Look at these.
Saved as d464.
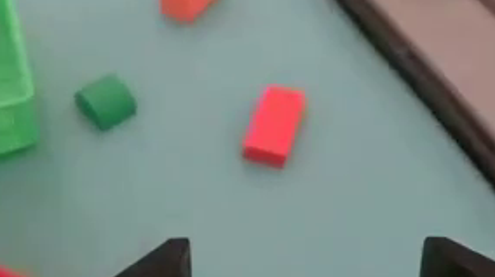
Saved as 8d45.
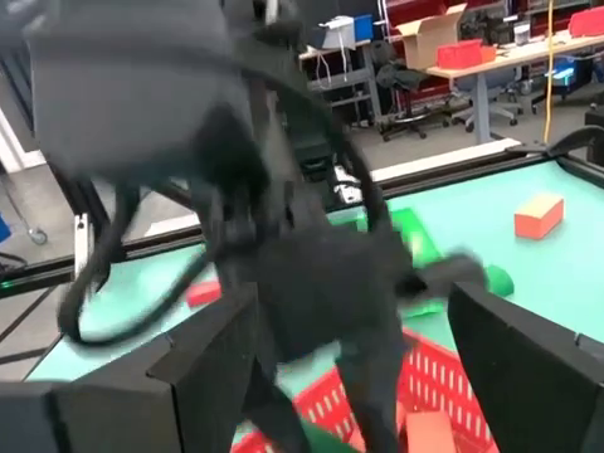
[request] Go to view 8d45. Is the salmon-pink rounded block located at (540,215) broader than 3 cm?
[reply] Yes.
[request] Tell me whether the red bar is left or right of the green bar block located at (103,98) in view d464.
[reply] Right.
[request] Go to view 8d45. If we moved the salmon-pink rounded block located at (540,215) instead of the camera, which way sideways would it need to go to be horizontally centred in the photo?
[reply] Left.
